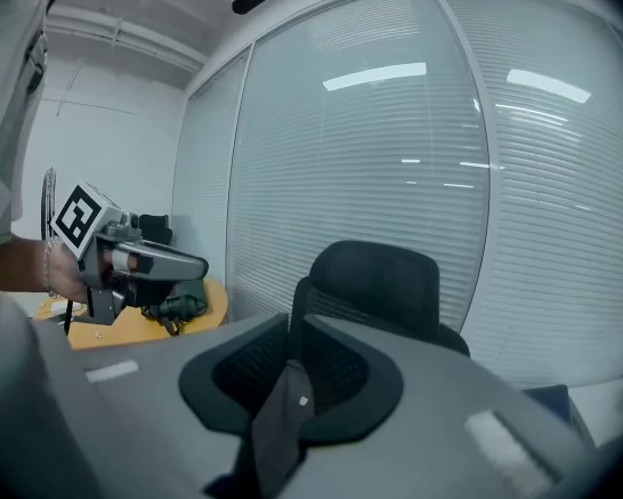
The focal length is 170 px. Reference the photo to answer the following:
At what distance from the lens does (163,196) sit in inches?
53.38

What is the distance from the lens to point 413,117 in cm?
39.6

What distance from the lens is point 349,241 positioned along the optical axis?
50.1 centimetres

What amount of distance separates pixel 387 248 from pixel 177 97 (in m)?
2.476

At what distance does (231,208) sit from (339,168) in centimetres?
61.5

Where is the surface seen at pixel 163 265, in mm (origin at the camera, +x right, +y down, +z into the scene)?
(-153, 20, 143)

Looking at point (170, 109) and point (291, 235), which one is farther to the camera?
point (170, 109)

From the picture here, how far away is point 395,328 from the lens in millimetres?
382

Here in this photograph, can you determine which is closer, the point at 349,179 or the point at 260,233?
the point at 349,179

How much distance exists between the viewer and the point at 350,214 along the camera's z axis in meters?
0.542

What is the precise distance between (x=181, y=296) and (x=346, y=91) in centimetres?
101.0

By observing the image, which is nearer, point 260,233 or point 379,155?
point 379,155

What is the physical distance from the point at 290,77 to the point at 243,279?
40.88 inches

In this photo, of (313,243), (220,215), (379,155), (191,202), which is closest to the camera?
(379,155)

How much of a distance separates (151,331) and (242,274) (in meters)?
0.490

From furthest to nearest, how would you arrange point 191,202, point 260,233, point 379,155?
point 191,202
point 260,233
point 379,155

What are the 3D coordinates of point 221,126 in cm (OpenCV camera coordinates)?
(-56.2, -78.4, 84.6)

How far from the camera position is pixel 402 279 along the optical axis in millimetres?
364

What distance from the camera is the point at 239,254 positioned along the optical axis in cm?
84.8

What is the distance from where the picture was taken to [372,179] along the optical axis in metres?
0.494

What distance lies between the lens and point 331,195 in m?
0.568

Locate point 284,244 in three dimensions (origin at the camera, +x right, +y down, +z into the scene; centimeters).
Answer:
(-10.8, -1.8, 68.9)

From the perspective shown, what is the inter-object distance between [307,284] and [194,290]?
0.485m
